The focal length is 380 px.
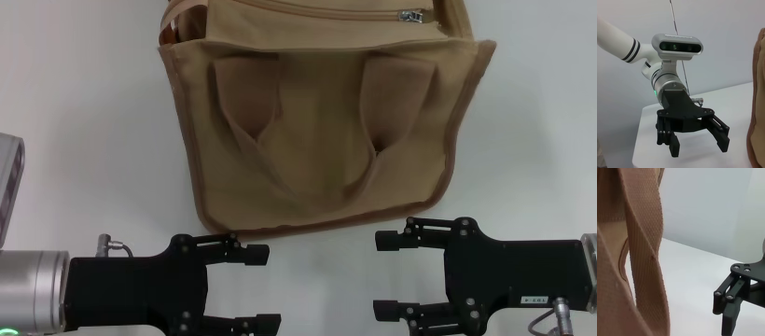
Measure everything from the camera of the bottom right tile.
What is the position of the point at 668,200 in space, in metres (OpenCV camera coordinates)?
(-0.029, -0.120, 0.876)

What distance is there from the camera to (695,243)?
904 mm

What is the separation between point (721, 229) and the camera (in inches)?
35.04

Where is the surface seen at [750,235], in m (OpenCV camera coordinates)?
(0.239, -0.058, 1.289)

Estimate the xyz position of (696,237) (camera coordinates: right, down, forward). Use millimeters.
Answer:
(37, -36, 899)

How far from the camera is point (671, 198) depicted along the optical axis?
874mm

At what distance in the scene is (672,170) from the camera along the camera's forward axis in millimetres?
855

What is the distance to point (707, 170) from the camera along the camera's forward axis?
0.849m

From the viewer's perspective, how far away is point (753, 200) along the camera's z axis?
1256 mm

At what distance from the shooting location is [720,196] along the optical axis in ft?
2.840

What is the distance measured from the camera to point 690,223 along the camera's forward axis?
2.918ft

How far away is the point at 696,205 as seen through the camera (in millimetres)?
875
